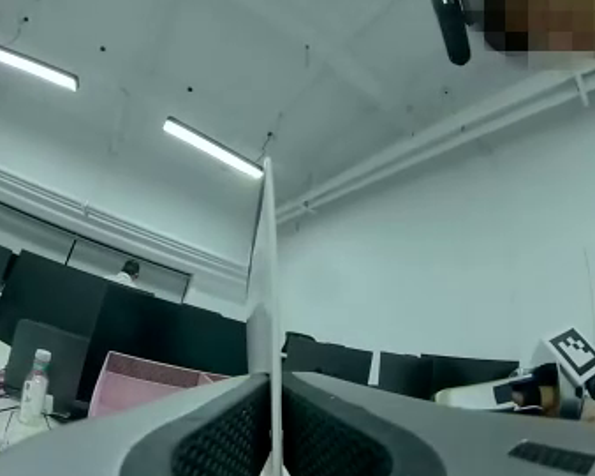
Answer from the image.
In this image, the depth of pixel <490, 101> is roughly 1.7 m.
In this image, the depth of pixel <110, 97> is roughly 2.4 m.
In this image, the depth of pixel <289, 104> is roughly 2.6 m.
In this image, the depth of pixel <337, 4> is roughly 1.6 m.
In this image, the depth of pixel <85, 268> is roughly 2.8 m.
